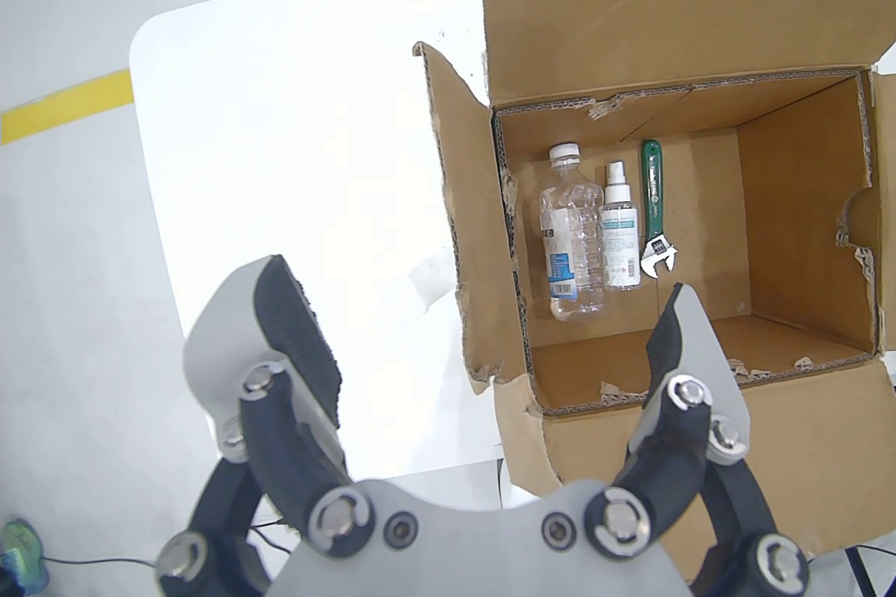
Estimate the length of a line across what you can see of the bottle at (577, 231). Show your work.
Actual size ≈ 6.2 cm
Edges: (542, 232), (600, 231)
Size in pixels = √((600 - 542)² + (232 - 231)²) = 58 px
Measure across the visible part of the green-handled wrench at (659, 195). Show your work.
Actual size ≈ 13.5 cm
Edges: (659, 143), (659, 261)
Size in pixels = 261 - 143 = 118 px
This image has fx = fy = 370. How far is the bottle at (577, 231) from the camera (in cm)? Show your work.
Distance from the camera = focal length × actual size / size in pixels = 370 × 6.2 / 58 = 39.6 cm
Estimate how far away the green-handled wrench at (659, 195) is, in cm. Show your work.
Distance from the camera = focal length × actual size / size in pixels = 370 × 13.5 / 118 = 42.3 cm
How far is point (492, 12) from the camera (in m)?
0.198
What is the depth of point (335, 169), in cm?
42.0
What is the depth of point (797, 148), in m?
0.349
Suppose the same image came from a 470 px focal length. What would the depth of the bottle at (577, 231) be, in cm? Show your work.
Distance from the camera = focal length × actual size / size in pixels = 470 × 6.2 / 58 = 50.2 cm
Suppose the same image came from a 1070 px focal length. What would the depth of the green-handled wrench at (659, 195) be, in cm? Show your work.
Distance from the camera = focal length × actual size / size in pixels = 1070 × 13.5 / 118 = 122.4 cm
